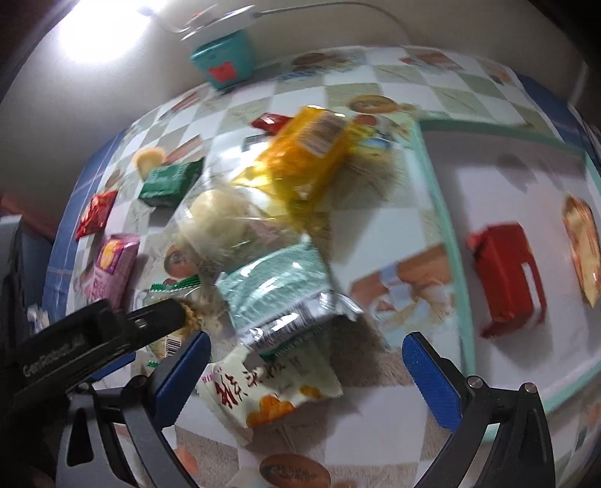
Estimate depth: the point at 436,88. -> The depth is 7.3 in.
Guess how far the point at 304,147 is from the lens. -> I'd say 5.6 in.
Distance from the point at 345,350 to the point at 436,88? -> ~12.0 in
